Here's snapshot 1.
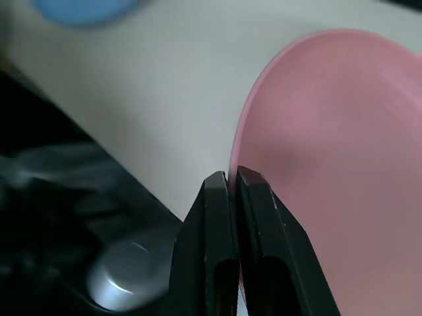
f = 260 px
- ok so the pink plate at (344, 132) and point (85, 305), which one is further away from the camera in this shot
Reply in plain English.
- As for the pink plate at (344, 132) and point (85, 305), the farther away is point (85, 305).
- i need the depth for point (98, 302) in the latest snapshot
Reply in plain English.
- The z-distance from the camera to point (98, 302) in the latest snapshot is 32.2 cm.
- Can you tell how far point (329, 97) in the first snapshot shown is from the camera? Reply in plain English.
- From where the picture was taken, point (329, 97) in the first snapshot shown is about 13.7 cm away.
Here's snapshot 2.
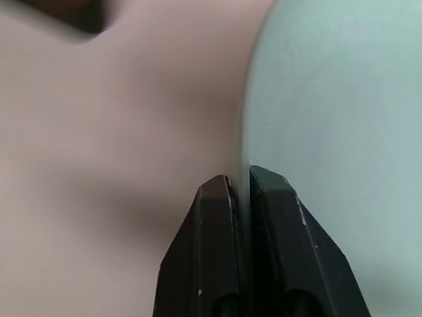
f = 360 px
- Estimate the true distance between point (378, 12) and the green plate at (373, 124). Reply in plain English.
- Between point (378, 12) and the green plate at (373, 124), the distance is 4.8 cm.
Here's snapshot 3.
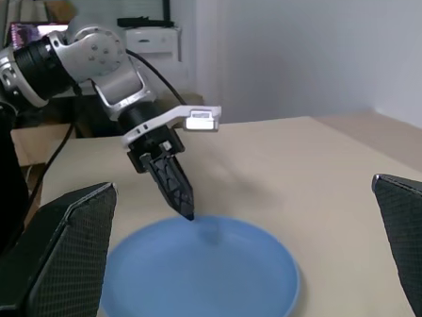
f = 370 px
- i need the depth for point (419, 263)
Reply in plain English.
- From the viewpoint of this photo, point (419, 263) is 7.9 cm away.
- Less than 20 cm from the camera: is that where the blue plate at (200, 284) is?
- No.
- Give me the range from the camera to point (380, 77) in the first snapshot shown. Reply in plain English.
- As far as I can tell, point (380, 77) in the first snapshot shown is 15.3 cm from the camera.
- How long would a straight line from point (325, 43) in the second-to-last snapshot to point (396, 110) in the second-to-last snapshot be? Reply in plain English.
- The vector from point (325, 43) in the second-to-last snapshot to point (396, 110) in the second-to-last snapshot has a length of 3.9 cm.
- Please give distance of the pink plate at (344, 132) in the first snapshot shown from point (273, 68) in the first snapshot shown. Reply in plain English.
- Measured in 3D, the distance from the pink plate at (344, 132) in the first snapshot shown to point (273, 68) in the first snapshot shown is 6.4 cm.
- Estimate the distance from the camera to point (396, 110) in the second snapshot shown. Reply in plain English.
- Point (396, 110) in the second snapshot shown appears at a camera distance of 13.8 cm.
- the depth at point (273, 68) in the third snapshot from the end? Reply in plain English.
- From where the picture was taken, point (273, 68) in the third snapshot from the end is about 10.6 cm away.
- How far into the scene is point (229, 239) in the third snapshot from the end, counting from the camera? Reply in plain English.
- The distance between the camera and point (229, 239) in the third snapshot from the end comes out to 6.3 cm.
